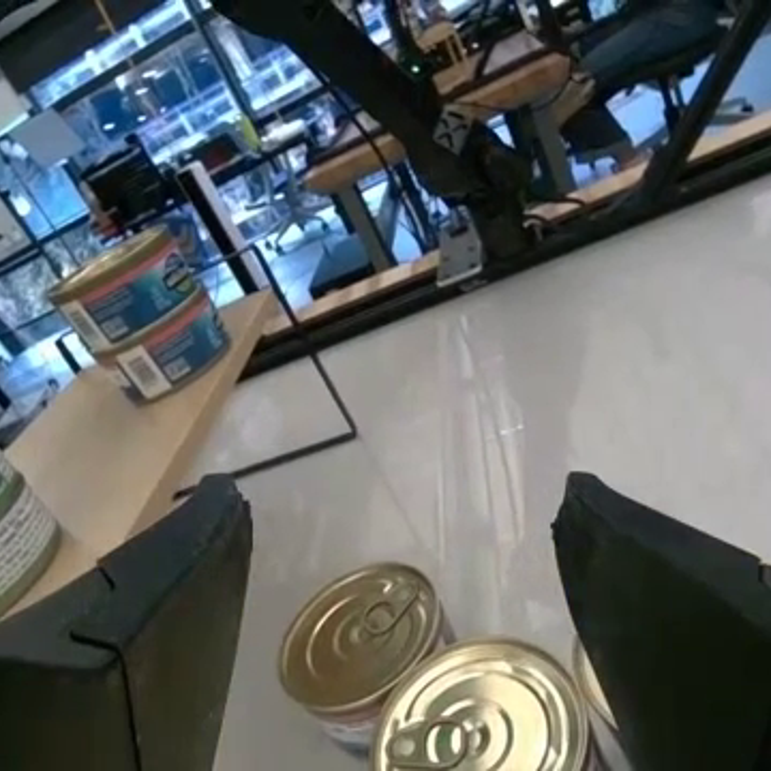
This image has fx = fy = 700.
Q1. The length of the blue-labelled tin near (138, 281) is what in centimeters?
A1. 8

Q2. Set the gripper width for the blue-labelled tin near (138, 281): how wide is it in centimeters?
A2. 5

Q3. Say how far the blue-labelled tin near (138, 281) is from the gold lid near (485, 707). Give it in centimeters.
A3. 30

